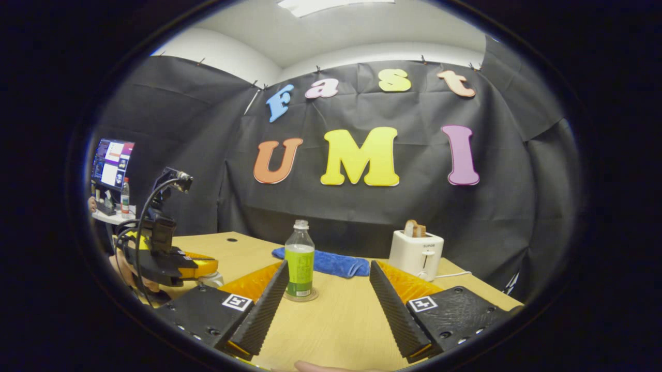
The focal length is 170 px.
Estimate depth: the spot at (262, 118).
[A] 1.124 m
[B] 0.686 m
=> A
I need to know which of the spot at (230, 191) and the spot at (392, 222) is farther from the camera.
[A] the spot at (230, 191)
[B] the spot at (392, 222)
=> A
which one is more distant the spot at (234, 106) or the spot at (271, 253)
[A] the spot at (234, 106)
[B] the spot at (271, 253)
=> A
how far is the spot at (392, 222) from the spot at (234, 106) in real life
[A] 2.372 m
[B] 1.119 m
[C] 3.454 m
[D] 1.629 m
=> D
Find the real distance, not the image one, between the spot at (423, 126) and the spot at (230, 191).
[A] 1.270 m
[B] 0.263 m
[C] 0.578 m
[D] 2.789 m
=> A
